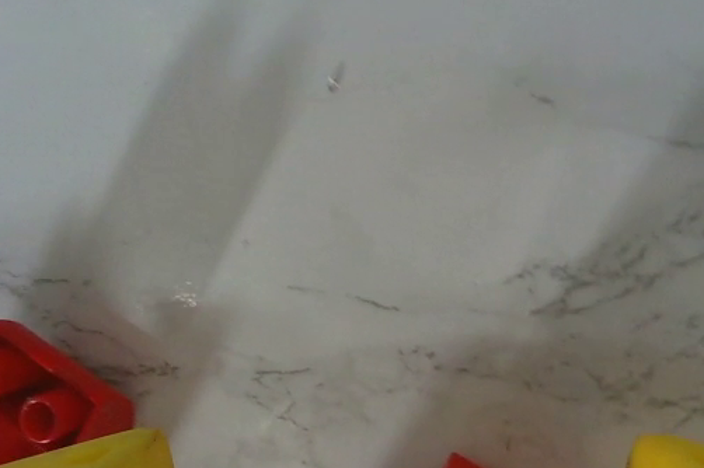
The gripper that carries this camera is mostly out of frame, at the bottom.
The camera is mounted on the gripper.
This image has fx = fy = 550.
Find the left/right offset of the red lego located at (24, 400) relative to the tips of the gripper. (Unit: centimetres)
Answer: It's 7.8 cm left.
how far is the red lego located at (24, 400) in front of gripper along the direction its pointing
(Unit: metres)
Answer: That'd be 0.019 m.
